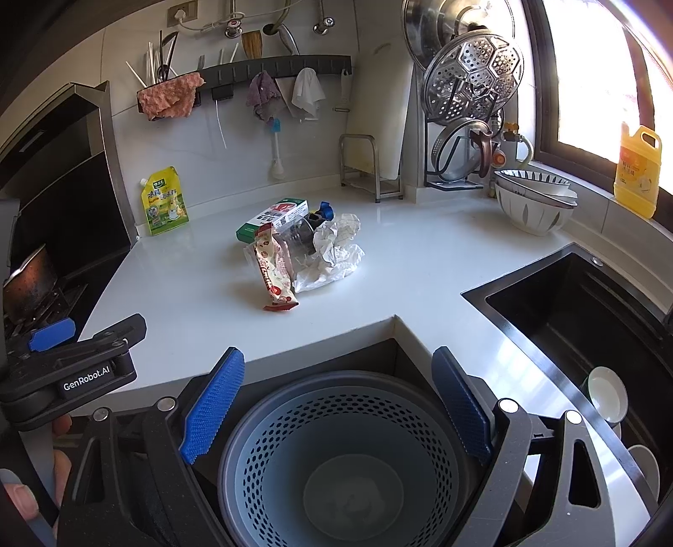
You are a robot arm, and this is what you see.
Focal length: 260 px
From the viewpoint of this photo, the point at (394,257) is 39.2 cm away.
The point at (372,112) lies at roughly 53.2 cm from the camera.
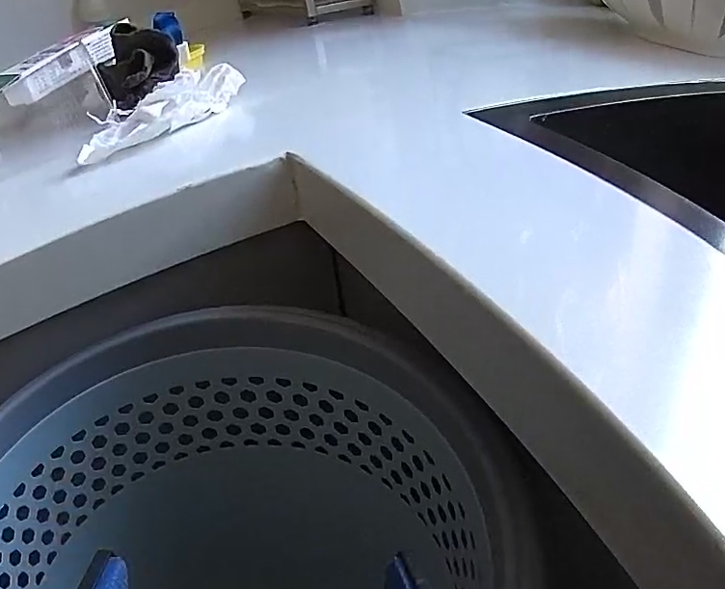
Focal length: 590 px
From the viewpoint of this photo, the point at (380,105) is 32.5 cm away.
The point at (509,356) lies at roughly 16.5 cm from the camera.
